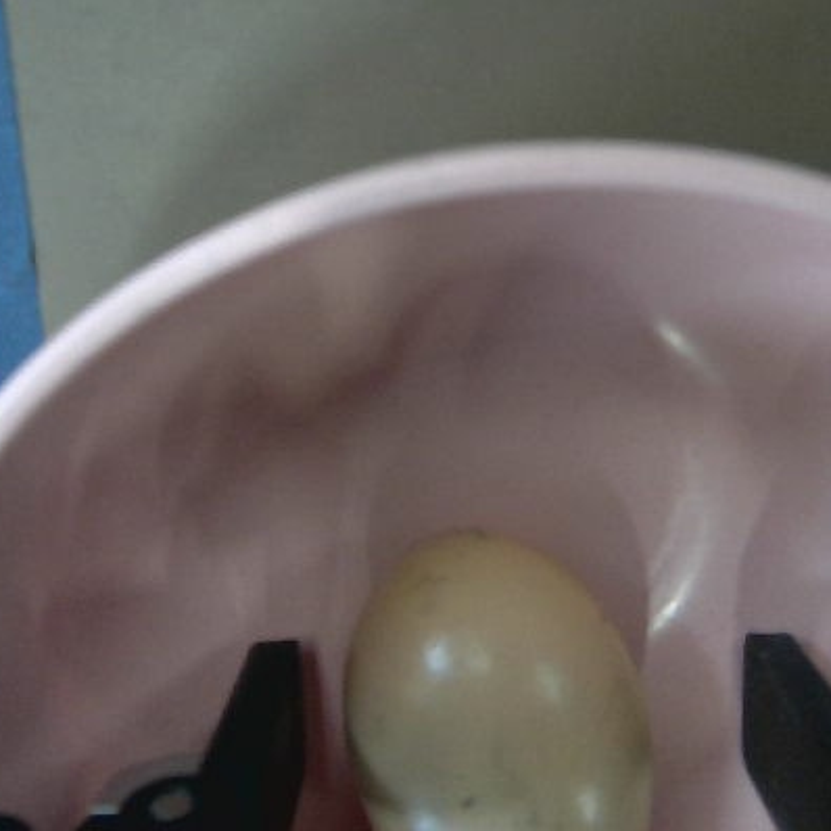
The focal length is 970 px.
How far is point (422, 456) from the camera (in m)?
0.145
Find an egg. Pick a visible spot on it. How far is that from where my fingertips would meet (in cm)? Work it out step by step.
Where the fingertips would meet: pixel (516, 680), depth ≈ 16.0 cm
Egg: pixel (493, 700), depth ≈ 13.0 cm
Forward = object depth − fingertip depth = 13.0 − 16.0 = -3.0 cm
Right of the fingertips ≈ -0.5 cm
Down from the fingertips ≈ -0.8 cm
Straight-line distance = √(forward² + right² + down²) = √((-3.0)² + (-0.5)² + (-0.8)²) = 3.1 cm
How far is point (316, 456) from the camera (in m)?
0.144
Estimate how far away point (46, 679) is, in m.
0.128
